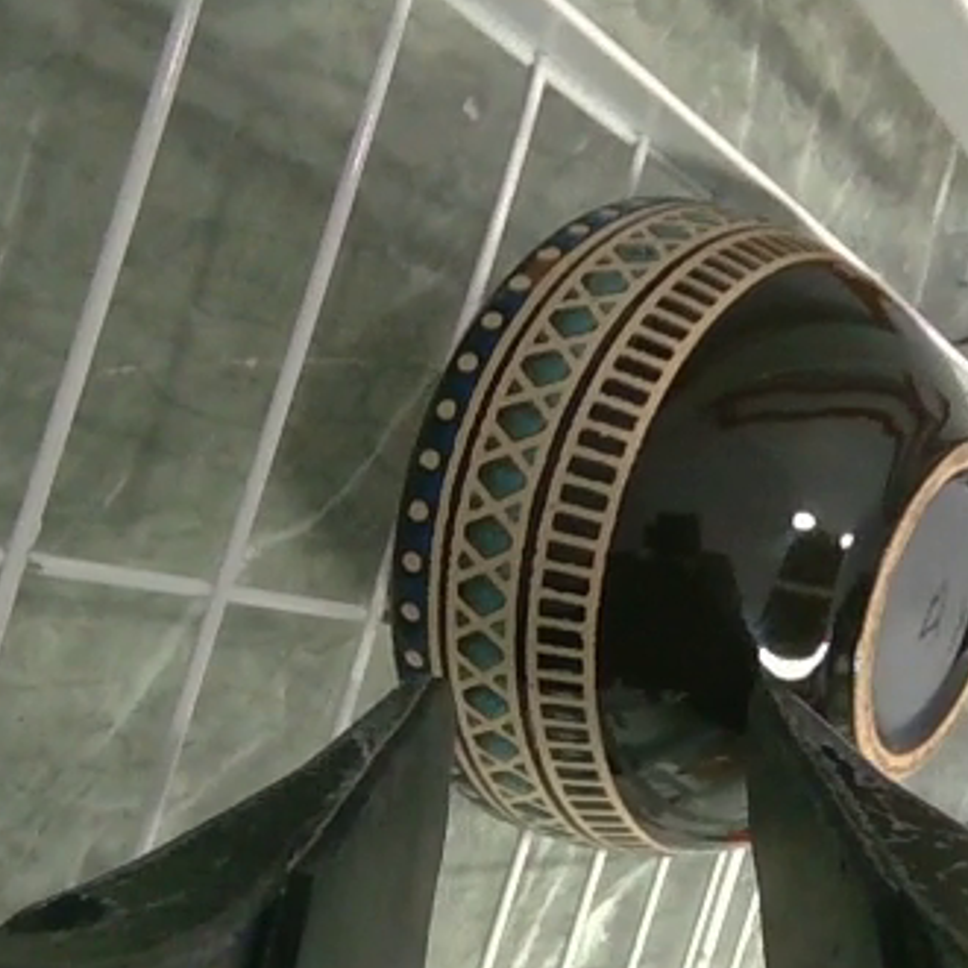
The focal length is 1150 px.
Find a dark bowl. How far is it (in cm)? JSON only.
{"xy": [705, 473], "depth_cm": 14.8}
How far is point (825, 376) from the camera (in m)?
0.156
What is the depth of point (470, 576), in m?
0.155
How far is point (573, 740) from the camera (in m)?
0.159
